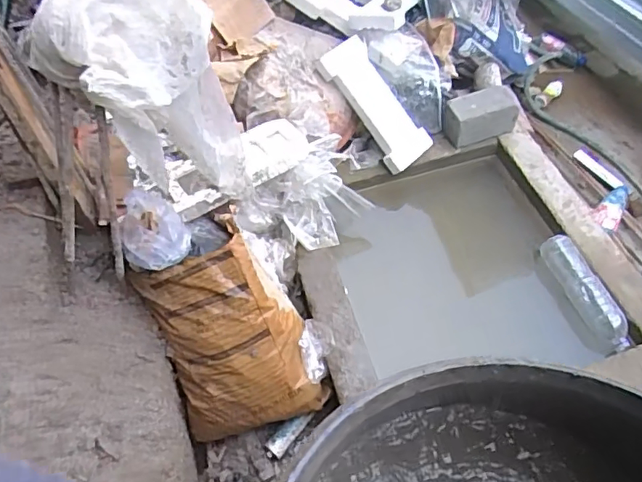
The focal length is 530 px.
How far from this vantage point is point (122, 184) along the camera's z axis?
51.95 inches

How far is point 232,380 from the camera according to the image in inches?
46.99

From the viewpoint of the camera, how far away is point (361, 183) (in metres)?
1.622

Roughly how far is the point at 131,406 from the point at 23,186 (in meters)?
0.579

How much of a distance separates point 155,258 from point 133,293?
8.57 inches

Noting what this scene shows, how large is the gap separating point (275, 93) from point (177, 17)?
70.6 centimetres

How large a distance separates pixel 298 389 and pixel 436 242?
64.9cm

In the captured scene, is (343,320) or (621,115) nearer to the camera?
(343,320)

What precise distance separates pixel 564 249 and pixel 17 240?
130.5 cm

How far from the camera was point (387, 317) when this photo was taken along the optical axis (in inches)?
64.19

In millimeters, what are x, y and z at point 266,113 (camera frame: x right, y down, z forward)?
(-150, -349, 1462)

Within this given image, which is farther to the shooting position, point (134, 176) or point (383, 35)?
point (383, 35)

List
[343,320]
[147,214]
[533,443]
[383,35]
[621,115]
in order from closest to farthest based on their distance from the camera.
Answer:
1. [533,443]
2. [147,214]
3. [343,320]
4. [383,35]
5. [621,115]

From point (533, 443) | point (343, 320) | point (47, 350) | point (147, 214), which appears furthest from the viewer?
point (343, 320)

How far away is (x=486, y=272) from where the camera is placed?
5.155 ft

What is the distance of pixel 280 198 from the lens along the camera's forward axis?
58.34 inches

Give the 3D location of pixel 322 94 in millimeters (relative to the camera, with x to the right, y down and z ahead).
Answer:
(3, -414, 1504)

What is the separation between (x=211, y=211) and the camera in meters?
1.321

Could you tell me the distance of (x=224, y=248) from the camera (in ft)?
3.795

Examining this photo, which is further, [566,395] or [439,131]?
[439,131]

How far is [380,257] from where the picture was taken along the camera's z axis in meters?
1.630

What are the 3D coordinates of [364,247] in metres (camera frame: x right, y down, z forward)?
(0.134, 0.019, 1.628)

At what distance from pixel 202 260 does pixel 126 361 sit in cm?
27.0
